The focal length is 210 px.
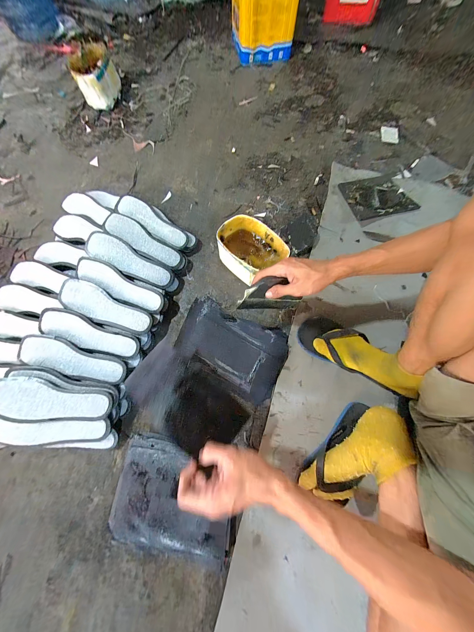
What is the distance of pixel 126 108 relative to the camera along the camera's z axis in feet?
2.974

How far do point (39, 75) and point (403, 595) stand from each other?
1930mm

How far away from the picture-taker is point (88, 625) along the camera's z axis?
0.427m

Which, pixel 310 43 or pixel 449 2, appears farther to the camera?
pixel 449 2

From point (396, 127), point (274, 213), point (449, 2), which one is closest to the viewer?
point (274, 213)

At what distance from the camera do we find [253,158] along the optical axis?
0.793 meters

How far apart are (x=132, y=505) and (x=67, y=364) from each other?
348mm

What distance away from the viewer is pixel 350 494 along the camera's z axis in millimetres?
436

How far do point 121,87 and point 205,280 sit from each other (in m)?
0.998

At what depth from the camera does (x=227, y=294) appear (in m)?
0.634

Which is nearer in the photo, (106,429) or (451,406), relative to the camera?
(451,406)

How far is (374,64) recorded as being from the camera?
36.85 inches

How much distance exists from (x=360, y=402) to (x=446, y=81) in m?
1.383

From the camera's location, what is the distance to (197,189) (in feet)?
2.436

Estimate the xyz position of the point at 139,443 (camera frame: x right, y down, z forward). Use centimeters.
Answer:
(-23.2, 30.2, 50.5)

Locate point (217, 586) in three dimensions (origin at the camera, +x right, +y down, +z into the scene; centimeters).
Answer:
(-4.0, 55.1, 43.5)

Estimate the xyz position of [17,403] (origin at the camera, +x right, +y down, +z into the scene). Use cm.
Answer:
(-45.8, 18.2, 44.4)

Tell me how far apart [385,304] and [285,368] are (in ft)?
1.101

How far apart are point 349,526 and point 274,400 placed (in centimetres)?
27.6

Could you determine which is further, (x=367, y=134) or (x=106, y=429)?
(x=367, y=134)

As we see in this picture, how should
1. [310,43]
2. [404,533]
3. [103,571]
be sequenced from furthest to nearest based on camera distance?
[310,43], [103,571], [404,533]

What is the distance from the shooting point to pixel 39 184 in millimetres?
775

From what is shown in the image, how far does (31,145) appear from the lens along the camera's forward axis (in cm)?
84.9
